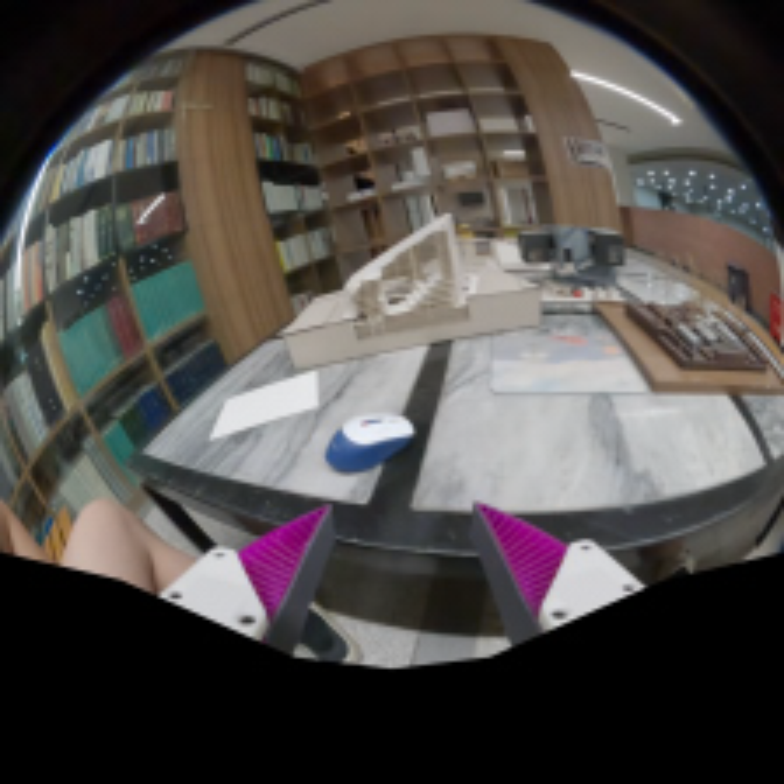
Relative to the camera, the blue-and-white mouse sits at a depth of 349 mm.
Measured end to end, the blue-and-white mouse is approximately 108 mm.
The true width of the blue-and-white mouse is 63 mm.
